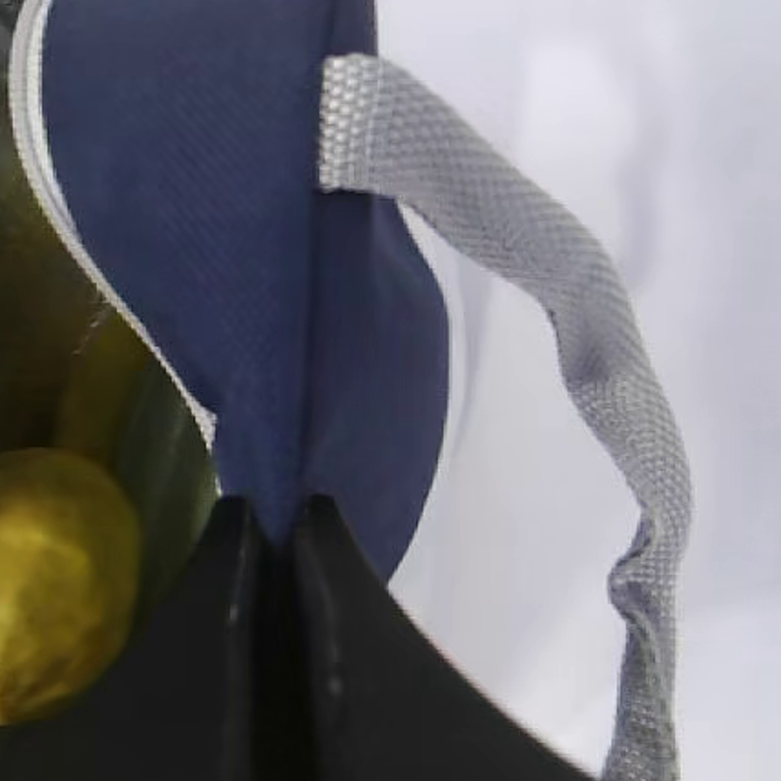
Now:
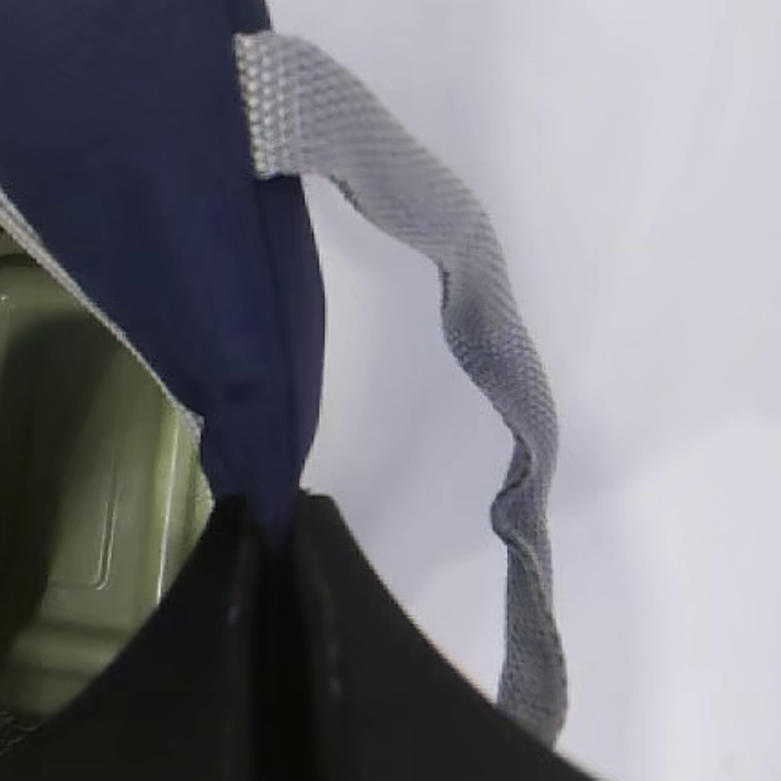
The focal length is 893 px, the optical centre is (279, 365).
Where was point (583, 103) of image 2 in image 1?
out of view
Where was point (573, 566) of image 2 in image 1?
out of view
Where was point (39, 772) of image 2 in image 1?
on the gripper
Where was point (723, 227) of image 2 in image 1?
out of view
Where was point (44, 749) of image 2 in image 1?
on the gripper
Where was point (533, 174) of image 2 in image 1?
out of view
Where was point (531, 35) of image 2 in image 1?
out of view
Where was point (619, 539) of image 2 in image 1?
out of view
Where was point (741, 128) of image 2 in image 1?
out of view
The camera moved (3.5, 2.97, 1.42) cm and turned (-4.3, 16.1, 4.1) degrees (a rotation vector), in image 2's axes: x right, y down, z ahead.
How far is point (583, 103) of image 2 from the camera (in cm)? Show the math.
In image 1: out of view, so can't triangulate
Estimated depth: about 36.1 cm
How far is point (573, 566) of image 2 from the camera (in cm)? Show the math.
In image 1: out of view, so can't triangulate
Estimated depth: about 34.4 cm
